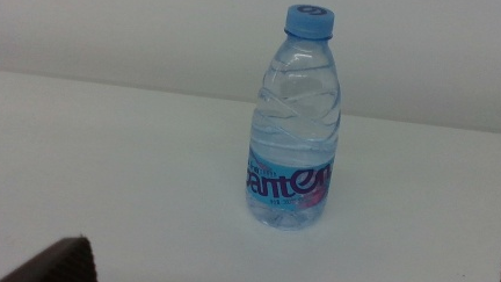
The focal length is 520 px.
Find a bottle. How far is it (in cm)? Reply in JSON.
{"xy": [296, 120], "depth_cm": 34.5}
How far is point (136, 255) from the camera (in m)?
0.36
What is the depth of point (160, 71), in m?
0.65
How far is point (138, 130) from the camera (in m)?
0.51
